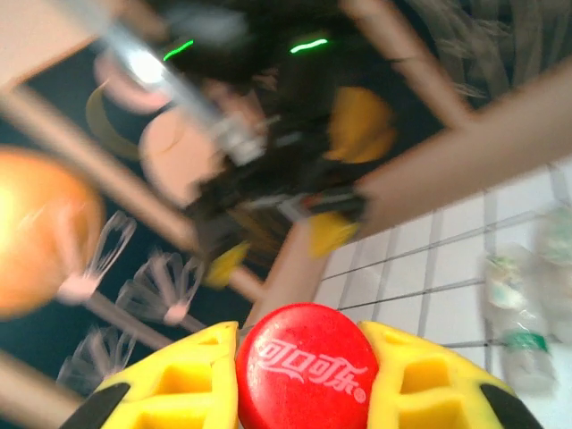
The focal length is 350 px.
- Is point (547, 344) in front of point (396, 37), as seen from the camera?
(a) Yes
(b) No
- a
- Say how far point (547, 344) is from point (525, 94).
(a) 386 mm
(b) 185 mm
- a
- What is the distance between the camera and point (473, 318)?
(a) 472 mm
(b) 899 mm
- a
